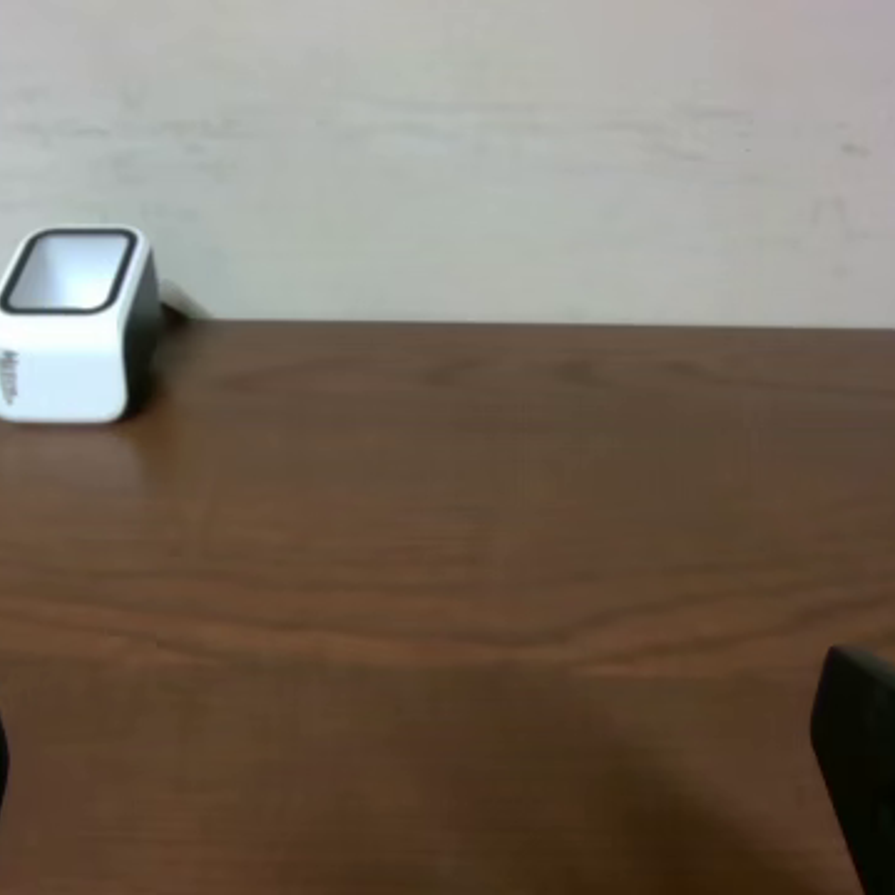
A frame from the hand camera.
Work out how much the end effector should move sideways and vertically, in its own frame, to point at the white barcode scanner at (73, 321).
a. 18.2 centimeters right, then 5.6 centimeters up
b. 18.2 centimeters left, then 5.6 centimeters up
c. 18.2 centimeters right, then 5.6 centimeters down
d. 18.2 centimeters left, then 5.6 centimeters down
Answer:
d
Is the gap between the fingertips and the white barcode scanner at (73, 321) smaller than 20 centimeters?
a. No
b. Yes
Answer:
a
